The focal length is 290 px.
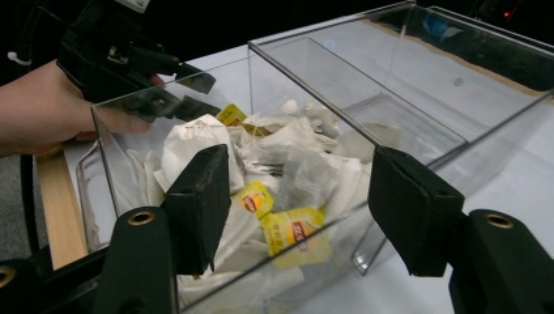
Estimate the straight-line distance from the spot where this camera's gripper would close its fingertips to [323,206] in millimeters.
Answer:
59

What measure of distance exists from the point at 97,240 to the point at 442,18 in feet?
1.176

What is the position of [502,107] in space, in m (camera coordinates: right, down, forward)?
(0.206, -0.045, 0.257)

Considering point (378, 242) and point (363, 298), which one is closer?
point (378, 242)

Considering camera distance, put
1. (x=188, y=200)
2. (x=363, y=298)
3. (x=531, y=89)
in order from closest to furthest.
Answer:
(x=188, y=200)
(x=363, y=298)
(x=531, y=89)

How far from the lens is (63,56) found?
0.739 feet

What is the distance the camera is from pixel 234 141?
0.688 ft

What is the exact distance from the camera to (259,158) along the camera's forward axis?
19.6 centimetres

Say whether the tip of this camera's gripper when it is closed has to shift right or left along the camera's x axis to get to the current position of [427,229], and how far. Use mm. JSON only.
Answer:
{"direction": "right", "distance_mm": 27}

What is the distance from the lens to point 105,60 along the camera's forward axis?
0.231 m

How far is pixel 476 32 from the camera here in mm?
247

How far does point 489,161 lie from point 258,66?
0.589 ft

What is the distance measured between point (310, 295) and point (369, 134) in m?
0.116

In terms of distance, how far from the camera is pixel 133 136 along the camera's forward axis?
0.196 m

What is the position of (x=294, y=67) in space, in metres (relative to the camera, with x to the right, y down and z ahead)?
(0.015, -0.072, 0.229)

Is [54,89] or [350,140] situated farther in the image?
[54,89]

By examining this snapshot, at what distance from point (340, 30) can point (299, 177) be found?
5.94 inches

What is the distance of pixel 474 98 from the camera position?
0.904ft

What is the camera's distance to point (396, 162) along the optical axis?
8.1cm

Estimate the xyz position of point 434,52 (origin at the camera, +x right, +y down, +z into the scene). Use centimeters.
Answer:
(15.8, -10.4, 28.3)

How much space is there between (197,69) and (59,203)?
0.622 feet

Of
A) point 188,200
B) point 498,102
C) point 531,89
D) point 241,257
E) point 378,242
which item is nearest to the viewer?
point 188,200

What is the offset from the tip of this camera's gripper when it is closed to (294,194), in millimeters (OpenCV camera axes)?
(2, 15, 54)

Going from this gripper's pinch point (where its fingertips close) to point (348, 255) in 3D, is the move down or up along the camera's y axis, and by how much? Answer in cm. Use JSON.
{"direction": "down", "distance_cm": 5.2}

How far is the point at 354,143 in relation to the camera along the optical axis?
0.162 meters

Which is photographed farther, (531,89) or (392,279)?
(531,89)

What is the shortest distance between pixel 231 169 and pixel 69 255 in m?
0.163
